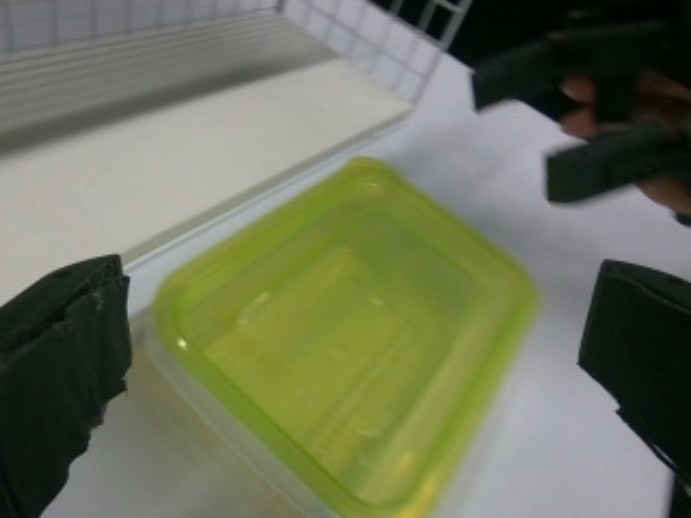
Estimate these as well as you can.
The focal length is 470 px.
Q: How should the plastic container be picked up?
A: Grip it gently by two opposite sides and keep it level as you lift.
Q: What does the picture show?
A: A clear plastic container with a translucent yellow-green lid sits on a white surface beside a white structure with wire mesh, with dark gripper jaws at the sides and part of a hand near another dark gripper at the upper right.
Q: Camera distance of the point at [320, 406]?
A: 0.200 m
